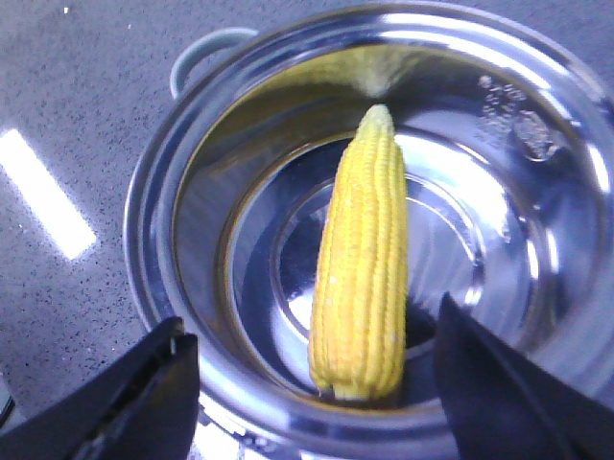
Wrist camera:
Does the yellow corn near x=366, y=260 surpass 100 mm in width?
no
depth from camera for the yellow corn near x=366, y=260
In mm, please. No need to be exact.
Maybe 234 mm.
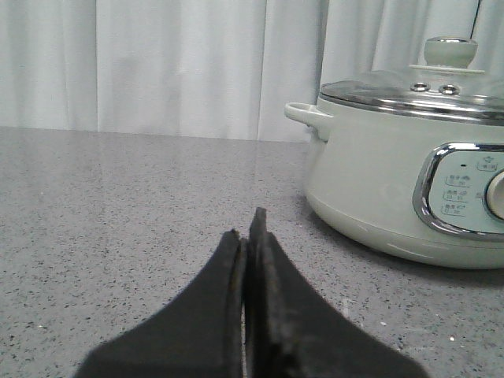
Does the pale knob near x=449, y=51 surpass 42 mm in width?
no
depth from camera for the pale knob near x=449, y=51
In mm, please. No need to be exact.
Maybe 363 mm.
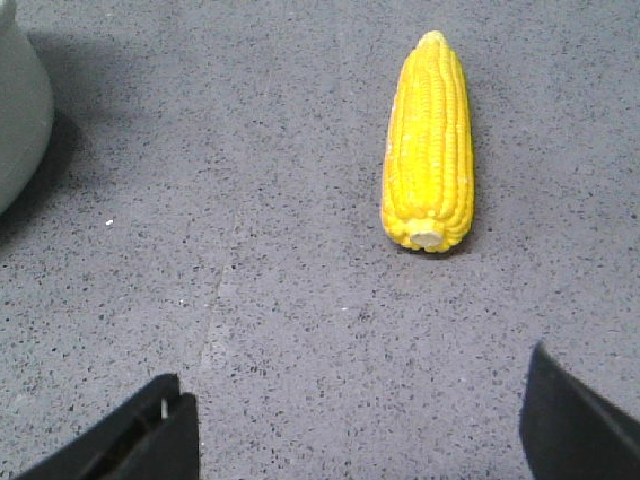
Does the corn near x=430, y=140 surpass 65 mm in width?
no
depth from camera for the corn near x=430, y=140
In mm, please. No need to be exact.
Maybe 311 mm.
